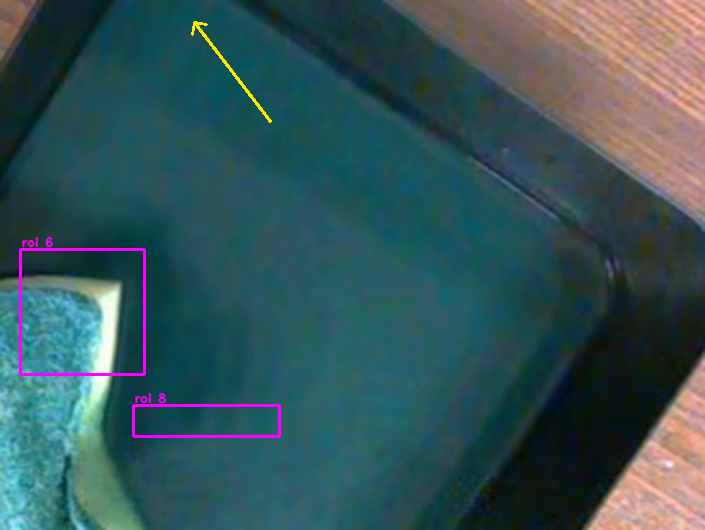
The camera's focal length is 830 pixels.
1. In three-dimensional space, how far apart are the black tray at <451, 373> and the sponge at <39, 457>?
4.9 in.
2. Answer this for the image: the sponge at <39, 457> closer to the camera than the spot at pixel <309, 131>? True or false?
True.
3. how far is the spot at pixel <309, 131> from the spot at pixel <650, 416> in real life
4.7 in.
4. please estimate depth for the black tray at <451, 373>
10.2 in.
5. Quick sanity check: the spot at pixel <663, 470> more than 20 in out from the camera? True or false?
False.
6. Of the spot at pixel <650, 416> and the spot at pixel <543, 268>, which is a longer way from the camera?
The spot at pixel <543, 268>.
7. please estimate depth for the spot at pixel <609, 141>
10.8 in.
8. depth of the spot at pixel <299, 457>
9.7 in.
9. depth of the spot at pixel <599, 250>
10.6 in.
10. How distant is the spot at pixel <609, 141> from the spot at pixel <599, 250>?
1.3 in.
